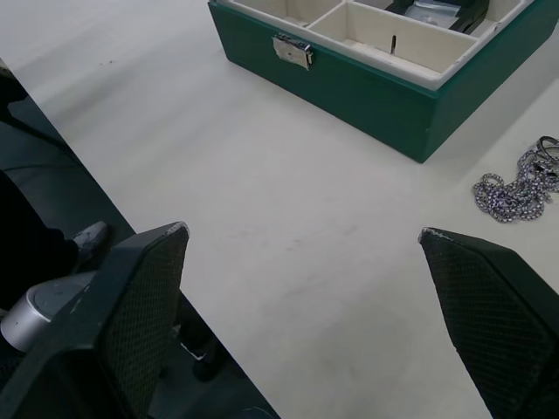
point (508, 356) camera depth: 67 millimeters
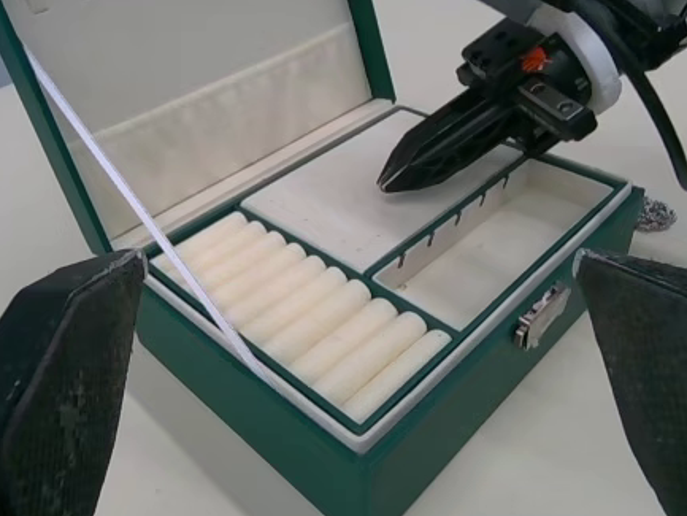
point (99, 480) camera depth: 79 millimeters
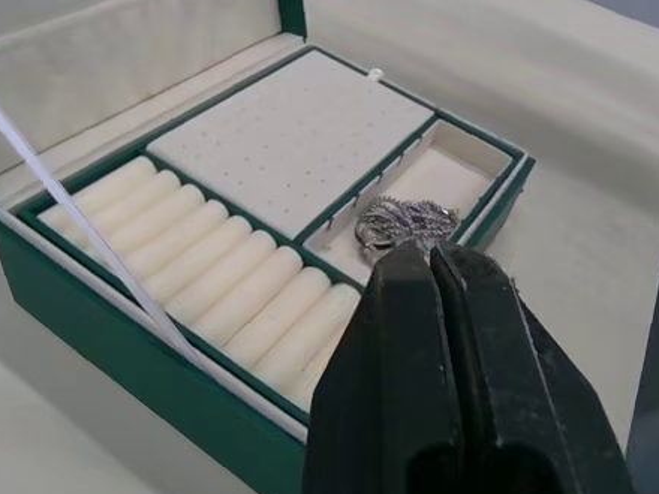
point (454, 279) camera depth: 76 millimeters
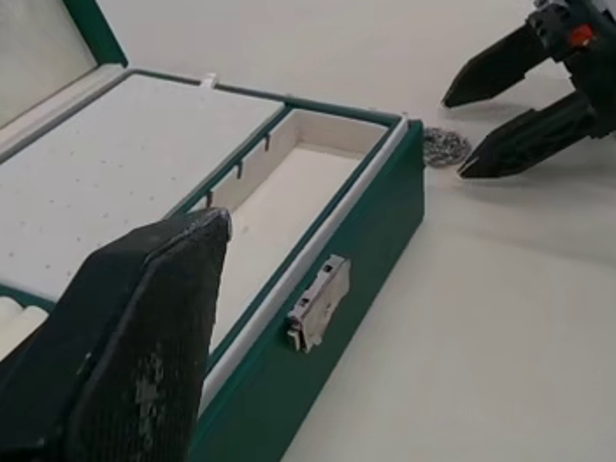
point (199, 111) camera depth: 322 millimeters
